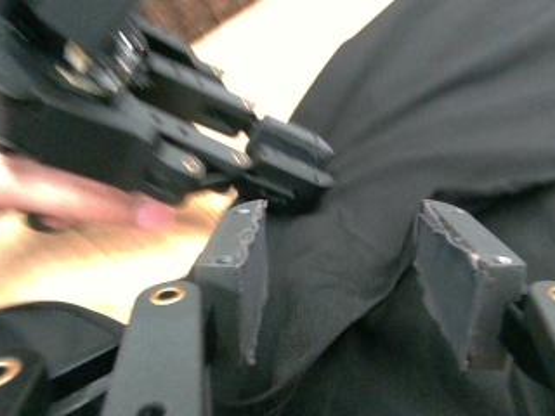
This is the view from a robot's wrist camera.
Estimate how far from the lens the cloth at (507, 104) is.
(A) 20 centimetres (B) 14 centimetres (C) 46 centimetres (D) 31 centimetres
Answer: A
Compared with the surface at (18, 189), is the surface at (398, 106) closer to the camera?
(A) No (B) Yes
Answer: A
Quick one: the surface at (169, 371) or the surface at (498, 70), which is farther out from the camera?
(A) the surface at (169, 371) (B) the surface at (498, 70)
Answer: B
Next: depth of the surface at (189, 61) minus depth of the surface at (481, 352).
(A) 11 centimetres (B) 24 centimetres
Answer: A
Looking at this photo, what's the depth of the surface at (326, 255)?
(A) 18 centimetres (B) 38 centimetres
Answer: A
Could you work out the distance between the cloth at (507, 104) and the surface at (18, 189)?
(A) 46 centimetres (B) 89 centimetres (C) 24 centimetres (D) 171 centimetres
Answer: C
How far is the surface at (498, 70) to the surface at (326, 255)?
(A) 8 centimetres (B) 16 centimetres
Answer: B
